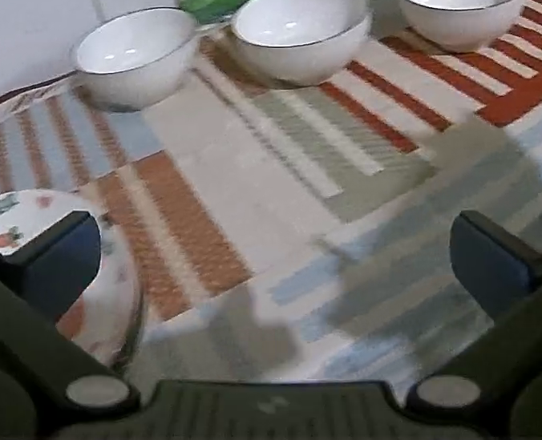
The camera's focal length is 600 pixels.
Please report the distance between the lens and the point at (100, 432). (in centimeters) 6.0 cm
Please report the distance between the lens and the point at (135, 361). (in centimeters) 34.9 cm
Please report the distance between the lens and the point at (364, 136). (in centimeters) 44.9 cm
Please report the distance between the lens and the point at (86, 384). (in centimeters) 6.8 cm
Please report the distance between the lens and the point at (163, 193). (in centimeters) 44.9 cm
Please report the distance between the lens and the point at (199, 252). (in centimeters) 40.2 cm
